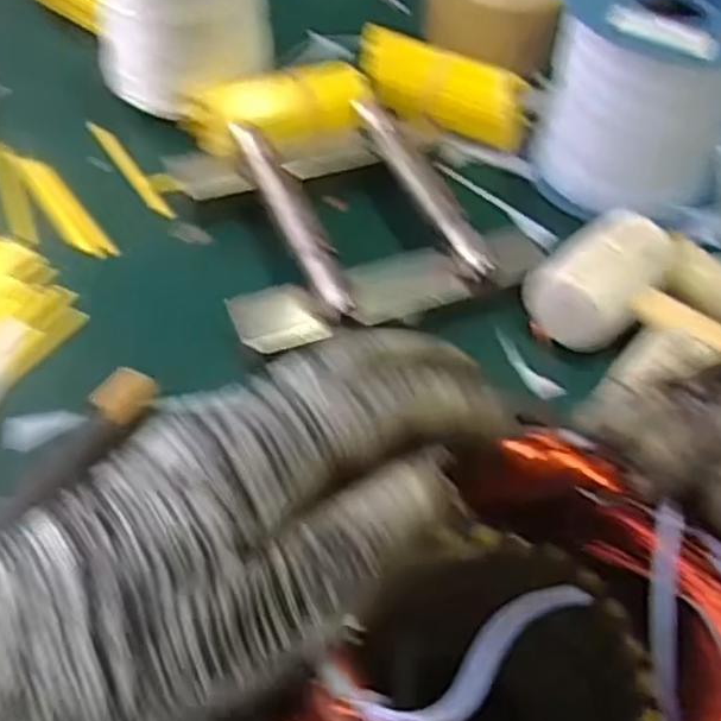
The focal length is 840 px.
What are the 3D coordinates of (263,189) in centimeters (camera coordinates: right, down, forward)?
(-6.2, -10.9, 53.4)

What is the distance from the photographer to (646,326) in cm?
49.1

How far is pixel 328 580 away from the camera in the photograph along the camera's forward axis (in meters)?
0.179

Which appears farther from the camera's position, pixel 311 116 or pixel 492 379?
pixel 311 116

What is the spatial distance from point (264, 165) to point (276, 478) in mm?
393

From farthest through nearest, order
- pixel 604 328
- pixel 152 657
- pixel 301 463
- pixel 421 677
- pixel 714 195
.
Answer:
pixel 714 195
pixel 604 328
pixel 421 677
pixel 301 463
pixel 152 657

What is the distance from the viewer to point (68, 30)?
73.0 centimetres

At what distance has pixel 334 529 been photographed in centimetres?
18.7

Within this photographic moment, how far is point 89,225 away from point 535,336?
0.299 m

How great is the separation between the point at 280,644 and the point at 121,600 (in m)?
0.034

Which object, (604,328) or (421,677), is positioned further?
(604,328)

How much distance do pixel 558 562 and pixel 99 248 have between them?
0.391m

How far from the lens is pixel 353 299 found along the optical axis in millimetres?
486

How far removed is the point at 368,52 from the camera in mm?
638

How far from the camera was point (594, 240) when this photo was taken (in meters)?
0.513

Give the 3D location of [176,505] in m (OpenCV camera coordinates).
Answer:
(-0.040, 0.032, 0.183)

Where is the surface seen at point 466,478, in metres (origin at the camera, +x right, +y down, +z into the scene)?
(0.032, 0.036, 0.254)

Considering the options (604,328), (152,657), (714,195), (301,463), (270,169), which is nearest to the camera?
(152,657)

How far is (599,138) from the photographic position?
58.4 centimetres

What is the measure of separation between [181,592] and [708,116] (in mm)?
516

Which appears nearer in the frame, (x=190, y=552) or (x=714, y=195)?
(x=190, y=552)

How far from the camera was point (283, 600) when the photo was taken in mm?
177

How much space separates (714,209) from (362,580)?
0.525m
